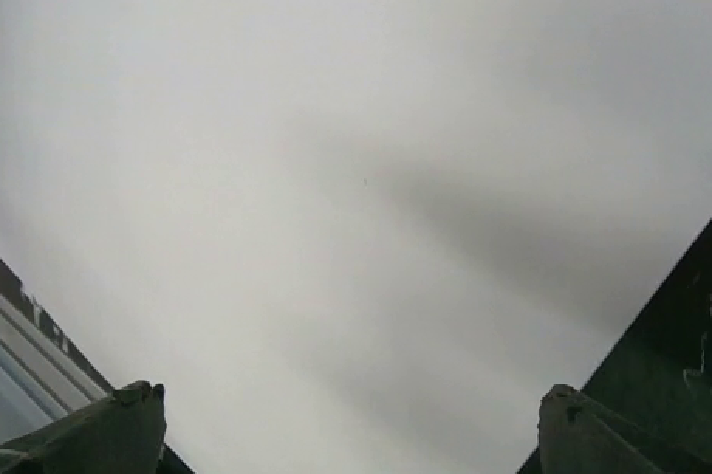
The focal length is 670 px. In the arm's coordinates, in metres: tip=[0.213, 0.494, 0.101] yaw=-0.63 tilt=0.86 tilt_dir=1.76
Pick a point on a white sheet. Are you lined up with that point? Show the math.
White sheet: pixel (349, 169)
Where the gripper would land if lowered vertically: (519, 311)
Offset right in the picture ≈ -0.066 m
Offset up in the picture ≈ 0.038 m
Picture right, in the arm's axes = (cos(yaw), sin(yaw)) = (cos(-0.63), sin(-0.63)) = (0.808, -0.589)
Picture up, in the arm's axes = (-sin(yaw), cos(yaw)) = (0.589, 0.808)
Move = offset right * picture right + offset up * picture up = -0.066 * (0.808, -0.589) + 0.038 * (0.589, 0.808) = (-0.031, 0.070) m
Goal = tip + move = (0.213, 0.494) + (-0.031, 0.070) = (0.182, 0.564) m
Length of the move = sqrt((-0.031)^2 + 0.070^2) = 0.077 m
Lined up (within 0.02 m)? 0.077 >= 0.02, so no
